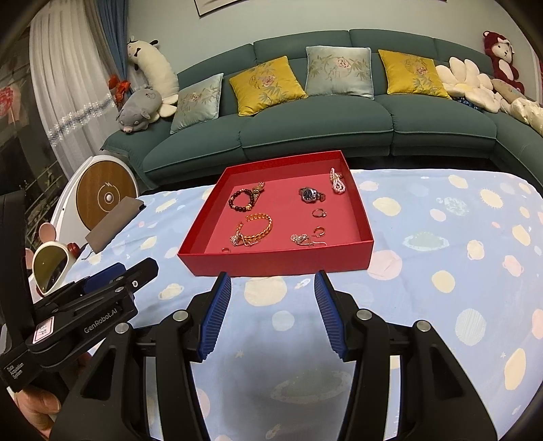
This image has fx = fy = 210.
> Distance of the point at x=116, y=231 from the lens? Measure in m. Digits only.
0.45
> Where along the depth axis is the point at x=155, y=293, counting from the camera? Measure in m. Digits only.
0.27
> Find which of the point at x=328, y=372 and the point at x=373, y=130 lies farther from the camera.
point at x=373, y=130
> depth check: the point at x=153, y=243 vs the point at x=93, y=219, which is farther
point at x=93, y=219
